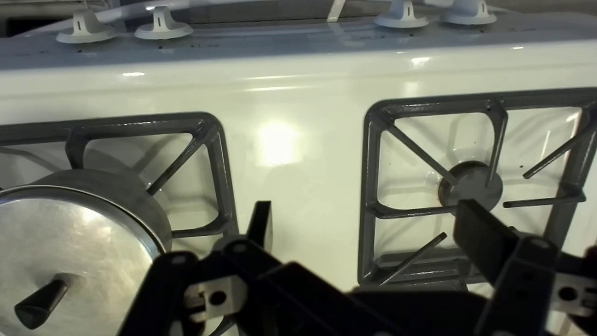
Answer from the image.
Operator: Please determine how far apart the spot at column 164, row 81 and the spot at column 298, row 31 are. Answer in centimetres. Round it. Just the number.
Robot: 16
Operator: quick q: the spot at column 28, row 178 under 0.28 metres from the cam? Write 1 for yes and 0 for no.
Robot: 0
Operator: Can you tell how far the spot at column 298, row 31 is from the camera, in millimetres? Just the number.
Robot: 377
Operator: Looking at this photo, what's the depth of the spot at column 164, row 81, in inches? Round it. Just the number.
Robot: 12
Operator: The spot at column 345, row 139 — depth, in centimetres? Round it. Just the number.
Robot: 35
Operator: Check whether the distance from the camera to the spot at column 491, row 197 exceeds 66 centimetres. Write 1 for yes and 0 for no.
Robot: 0
